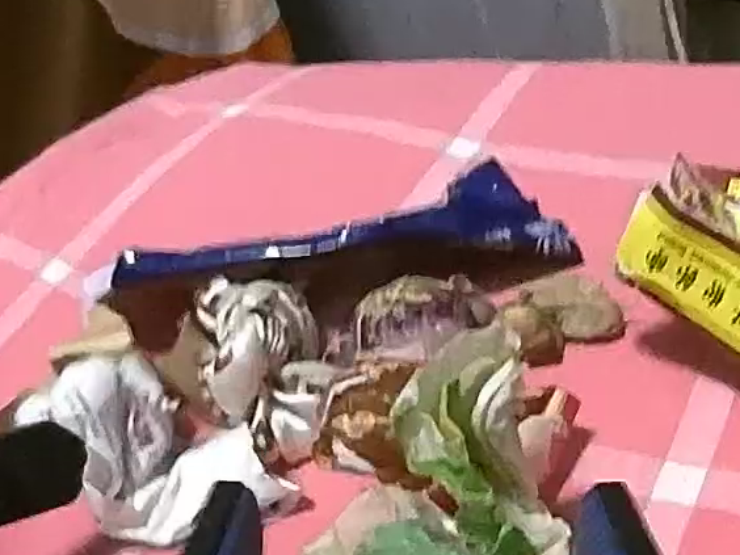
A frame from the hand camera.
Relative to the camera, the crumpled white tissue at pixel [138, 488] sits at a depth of 17 cm.
